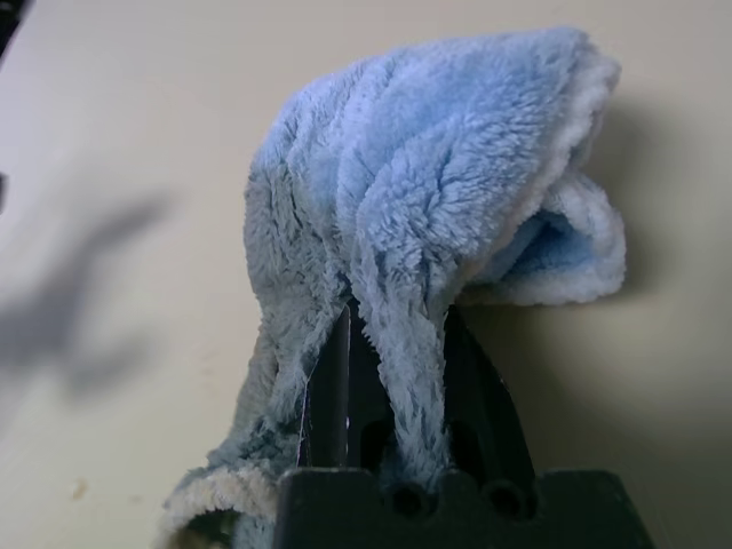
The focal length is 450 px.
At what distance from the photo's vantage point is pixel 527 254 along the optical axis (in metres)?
0.109

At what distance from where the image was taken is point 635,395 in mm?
101

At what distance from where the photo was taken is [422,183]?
0.087 meters

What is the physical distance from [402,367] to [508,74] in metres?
0.058

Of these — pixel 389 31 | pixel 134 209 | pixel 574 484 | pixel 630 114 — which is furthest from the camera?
pixel 134 209

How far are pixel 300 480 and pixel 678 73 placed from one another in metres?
0.132

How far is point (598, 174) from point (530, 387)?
0.060 m

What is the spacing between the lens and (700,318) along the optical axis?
0.097 meters

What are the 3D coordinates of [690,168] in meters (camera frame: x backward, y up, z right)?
(-0.106, 0.025, 0.079)

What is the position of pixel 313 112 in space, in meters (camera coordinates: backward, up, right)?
(-0.111, 0.040, -0.011)

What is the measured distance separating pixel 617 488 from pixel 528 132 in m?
0.060

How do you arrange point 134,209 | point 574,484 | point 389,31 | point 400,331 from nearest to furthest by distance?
point 574,484, point 400,331, point 389,31, point 134,209

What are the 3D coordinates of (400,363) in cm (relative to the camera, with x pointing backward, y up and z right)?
(-8.2, -1.6, 0.7)

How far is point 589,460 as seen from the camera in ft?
0.342

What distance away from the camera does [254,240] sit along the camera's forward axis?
12.2 centimetres

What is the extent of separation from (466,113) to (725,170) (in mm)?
66

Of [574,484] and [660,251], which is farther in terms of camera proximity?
[660,251]

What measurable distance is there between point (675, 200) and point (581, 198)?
3.6 cm

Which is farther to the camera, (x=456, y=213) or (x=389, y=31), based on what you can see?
(x=389, y=31)

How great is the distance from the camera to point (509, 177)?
0.278 ft

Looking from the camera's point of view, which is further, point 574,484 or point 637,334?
point 637,334

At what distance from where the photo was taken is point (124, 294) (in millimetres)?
246

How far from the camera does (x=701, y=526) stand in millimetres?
89
